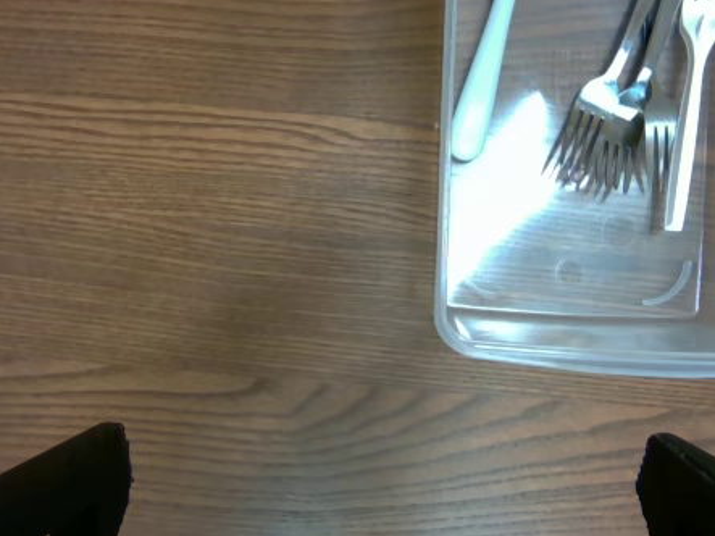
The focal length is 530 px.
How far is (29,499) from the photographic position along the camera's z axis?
2.86 inches

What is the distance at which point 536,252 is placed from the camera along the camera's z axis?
31.2 centimetres

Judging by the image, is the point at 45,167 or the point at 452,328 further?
the point at 45,167

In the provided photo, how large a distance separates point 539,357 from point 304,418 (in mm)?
157

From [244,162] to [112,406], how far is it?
0.17 m

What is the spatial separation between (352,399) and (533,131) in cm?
19.6

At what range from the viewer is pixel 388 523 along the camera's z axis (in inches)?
12.44

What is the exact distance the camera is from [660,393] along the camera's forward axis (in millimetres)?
308

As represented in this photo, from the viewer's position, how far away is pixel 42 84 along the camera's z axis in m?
0.33

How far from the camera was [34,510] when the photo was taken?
0.241 ft

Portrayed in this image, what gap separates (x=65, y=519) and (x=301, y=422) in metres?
0.24

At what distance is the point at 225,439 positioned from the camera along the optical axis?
0.32 metres

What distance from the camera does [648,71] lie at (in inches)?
11.96

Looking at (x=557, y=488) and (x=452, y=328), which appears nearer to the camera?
(x=452, y=328)

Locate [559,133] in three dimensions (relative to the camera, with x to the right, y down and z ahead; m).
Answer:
(0.123, -0.082, 0.311)

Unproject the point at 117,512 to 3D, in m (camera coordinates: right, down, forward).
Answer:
(-0.043, 0.044, 0.095)

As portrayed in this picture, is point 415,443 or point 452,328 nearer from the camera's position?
point 452,328

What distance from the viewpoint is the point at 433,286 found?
0.32 meters

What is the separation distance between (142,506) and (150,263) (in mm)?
146

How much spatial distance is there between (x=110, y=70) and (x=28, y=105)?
0.05m

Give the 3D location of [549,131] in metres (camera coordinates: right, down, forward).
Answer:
(0.117, -0.083, 0.311)
